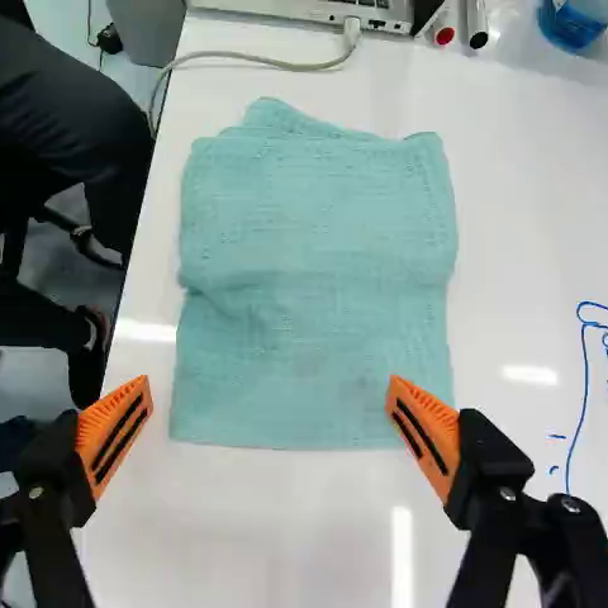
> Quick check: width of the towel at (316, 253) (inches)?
7.1
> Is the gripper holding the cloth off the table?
No, it's lying on the table.
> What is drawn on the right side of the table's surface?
There are hand-drawn blue marker lines, including a long curved stroke and some short dashes.
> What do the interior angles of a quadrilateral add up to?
360 degrees
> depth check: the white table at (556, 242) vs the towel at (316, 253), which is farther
white table
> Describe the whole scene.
A teal cloth lies on a glossy white table, with two orange-tipped gripper fingers near its lower edge. Part of a laptop, a cable and some markers are at the top of the table. On the left, a person's legs in dark trousers can be seen beside the table.
